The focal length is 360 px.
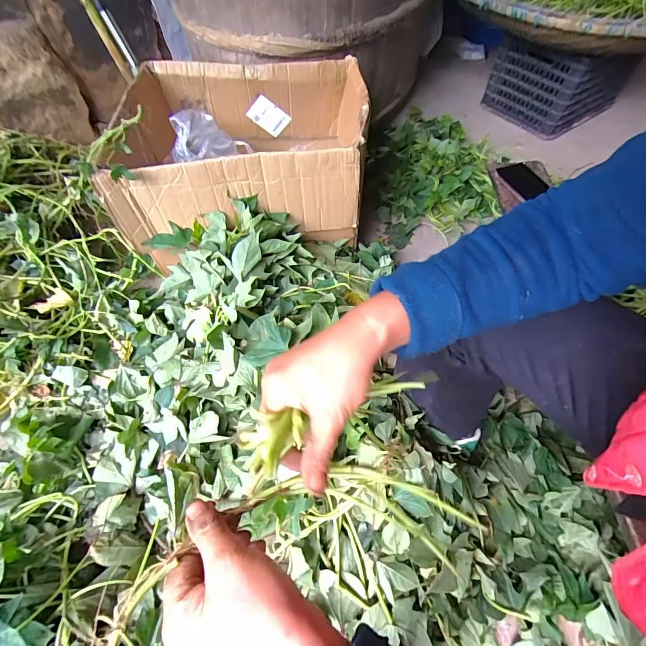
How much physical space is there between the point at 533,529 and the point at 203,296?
2.522 ft

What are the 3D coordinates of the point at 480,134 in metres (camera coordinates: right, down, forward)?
(0.620, -0.742, 1.434)

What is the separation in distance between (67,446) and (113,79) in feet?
3.850

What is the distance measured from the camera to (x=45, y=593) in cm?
55.0

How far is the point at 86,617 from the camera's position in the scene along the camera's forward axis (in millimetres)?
521

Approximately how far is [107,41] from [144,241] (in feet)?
2.209

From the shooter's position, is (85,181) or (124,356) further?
(124,356)

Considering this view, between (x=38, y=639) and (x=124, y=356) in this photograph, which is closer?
(x=38, y=639)

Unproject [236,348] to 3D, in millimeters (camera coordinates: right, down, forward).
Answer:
(-155, 46, 653)

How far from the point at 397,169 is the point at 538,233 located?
94.1 cm

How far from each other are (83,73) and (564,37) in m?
1.486

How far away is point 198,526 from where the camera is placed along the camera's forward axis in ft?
0.751

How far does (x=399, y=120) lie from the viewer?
5.126 feet

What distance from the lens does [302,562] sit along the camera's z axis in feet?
1.740

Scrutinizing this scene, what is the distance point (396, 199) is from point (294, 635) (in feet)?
3.666

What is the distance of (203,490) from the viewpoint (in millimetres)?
589

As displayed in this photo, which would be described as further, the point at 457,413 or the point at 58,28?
the point at 58,28

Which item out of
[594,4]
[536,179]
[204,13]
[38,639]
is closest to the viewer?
[38,639]

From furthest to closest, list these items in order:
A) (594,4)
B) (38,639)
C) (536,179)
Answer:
(594,4) → (536,179) → (38,639)

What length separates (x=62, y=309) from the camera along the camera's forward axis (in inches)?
33.77

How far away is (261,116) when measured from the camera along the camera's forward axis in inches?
39.49

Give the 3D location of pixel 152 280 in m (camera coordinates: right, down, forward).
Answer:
(-0.475, -0.118, 1.012)

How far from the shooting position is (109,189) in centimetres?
69.4
